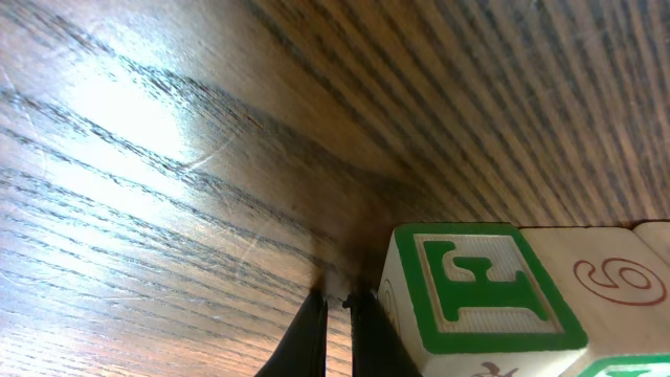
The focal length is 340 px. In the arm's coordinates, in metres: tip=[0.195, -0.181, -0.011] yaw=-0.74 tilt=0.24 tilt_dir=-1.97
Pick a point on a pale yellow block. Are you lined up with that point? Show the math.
Pale yellow block: at (622, 307)
Going straight down, the gripper lands at: (332, 304)
Error right in the picture ≈ 0.057 m
Error up in the picture ≈ 0.025 m
Picture right, in the arm's axes = (cos(yaw), sin(yaw)) = (cos(-0.74), sin(-0.74)) = (0.738, -0.674)
Picture up, in the arm's axes = (-sin(yaw), cos(yaw)) = (0.674, 0.738)
Move = error right × picture right + error up × picture up = 0.057 × (0.738, -0.674) + 0.025 × (0.674, 0.738) = (0.059, -0.020) m
Goal = tip + move = (0.195, -0.181) + (0.059, -0.020) = (0.254, -0.201) m
Length of the move = √(0.059² + (-0.020)²) = 0.062 m
Lined up (within 0.02 m)? 0.062 ≥ 0.02, so no
